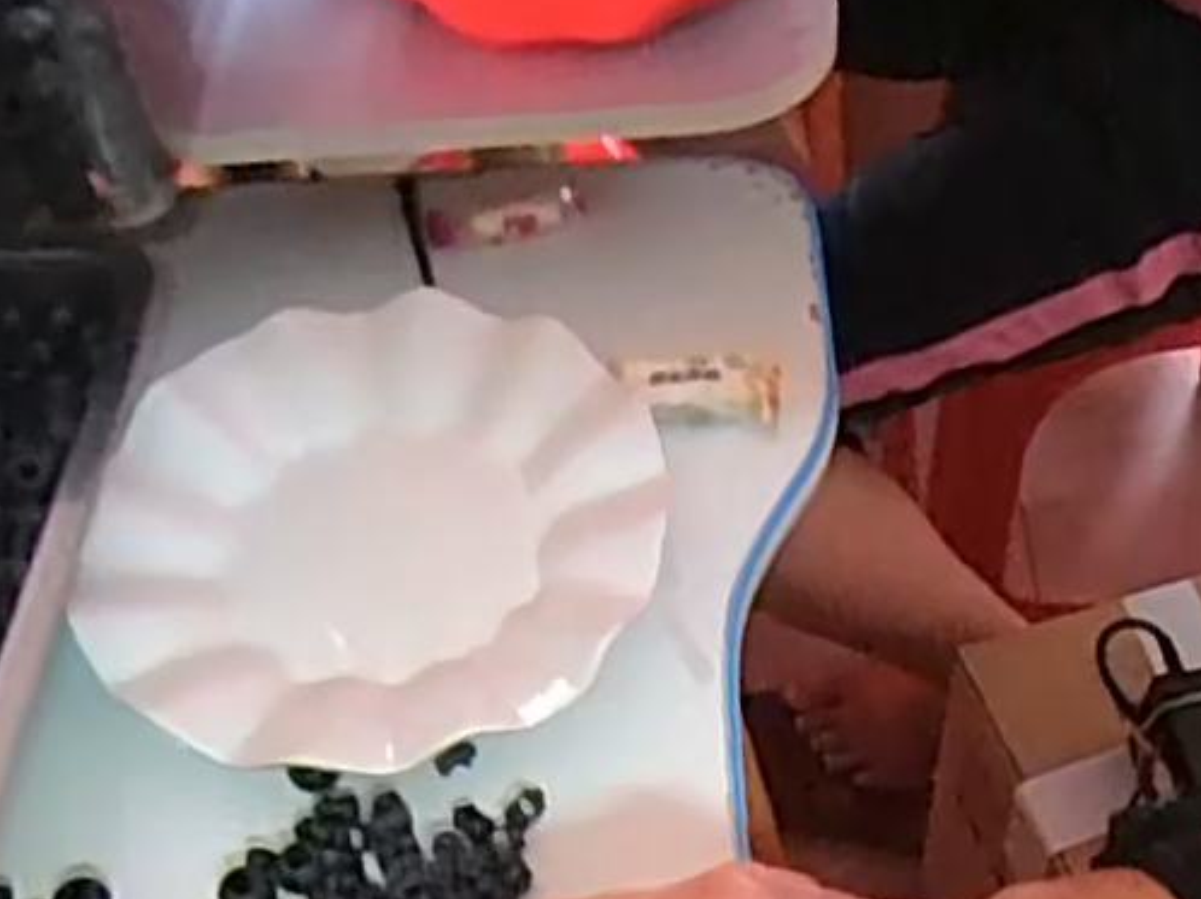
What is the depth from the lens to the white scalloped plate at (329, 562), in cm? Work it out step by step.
Edges: (84, 537), (665, 537)
Real span parallel to the image plane ≈ 18.6 cm
Span in pixels = 665 - 84 = 581 px
Focal length ≈ 1600 px
Distance = focal length · real span / span in pixels = 1600 · 18.6 / 581 = 51.2 cm
